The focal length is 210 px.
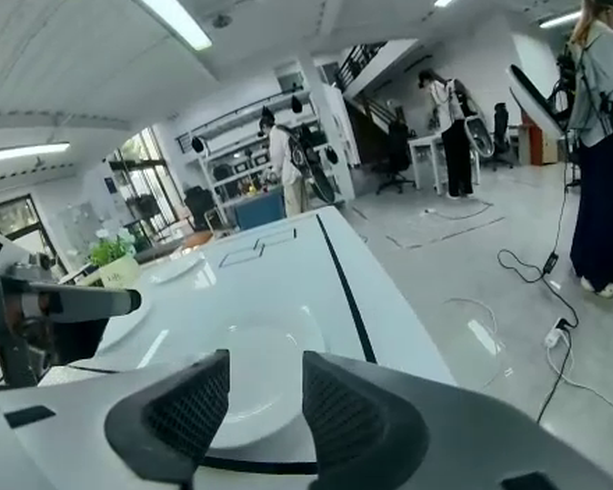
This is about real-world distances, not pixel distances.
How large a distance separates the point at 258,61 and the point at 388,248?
355.3cm

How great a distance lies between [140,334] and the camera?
0.766 ft

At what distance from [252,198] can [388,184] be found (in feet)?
7.826

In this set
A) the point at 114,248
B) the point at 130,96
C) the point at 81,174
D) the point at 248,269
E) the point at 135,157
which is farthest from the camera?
the point at 135,157

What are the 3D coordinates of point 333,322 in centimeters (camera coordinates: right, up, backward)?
(2.8, -7.4, -19.7)

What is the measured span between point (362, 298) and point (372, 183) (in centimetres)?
428.1

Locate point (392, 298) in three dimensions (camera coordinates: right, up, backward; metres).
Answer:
(0.086, -0.052, -0.204)

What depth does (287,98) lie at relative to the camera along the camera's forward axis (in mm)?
2680

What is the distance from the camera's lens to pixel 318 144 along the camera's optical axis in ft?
10.106

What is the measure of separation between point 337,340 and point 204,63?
3.854 m

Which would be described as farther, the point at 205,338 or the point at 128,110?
the point at 128,110

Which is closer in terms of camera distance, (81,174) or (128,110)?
(128,110)

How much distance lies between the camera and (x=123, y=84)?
1763 millimetres

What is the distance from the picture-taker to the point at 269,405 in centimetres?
12.9

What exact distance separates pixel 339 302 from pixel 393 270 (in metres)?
1.519

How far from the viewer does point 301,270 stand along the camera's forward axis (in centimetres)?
30.4

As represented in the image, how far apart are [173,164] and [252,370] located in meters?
5.905

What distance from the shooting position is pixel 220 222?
3.147 meters

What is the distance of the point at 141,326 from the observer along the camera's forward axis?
254 mm

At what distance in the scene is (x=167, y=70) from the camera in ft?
6.753

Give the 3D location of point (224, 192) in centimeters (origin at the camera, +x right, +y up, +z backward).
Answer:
(-144.2, 95.9, -351.9)

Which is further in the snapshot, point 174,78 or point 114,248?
point 174,78

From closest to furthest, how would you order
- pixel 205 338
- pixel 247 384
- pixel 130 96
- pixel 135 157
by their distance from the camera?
pixel 247 384, pixel 205 338, pixel 130 96, pixel 135 157
